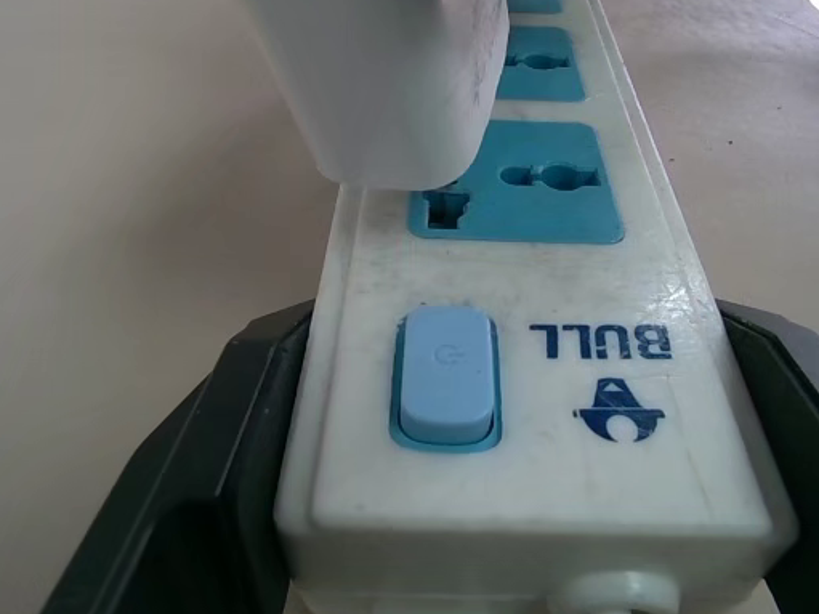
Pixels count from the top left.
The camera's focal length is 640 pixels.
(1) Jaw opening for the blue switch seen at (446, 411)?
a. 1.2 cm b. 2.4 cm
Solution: a
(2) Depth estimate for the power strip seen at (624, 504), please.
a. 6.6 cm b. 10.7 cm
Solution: a
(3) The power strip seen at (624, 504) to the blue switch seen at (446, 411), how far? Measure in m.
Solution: 0.021 m
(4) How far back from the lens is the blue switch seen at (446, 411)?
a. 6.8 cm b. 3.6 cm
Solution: a
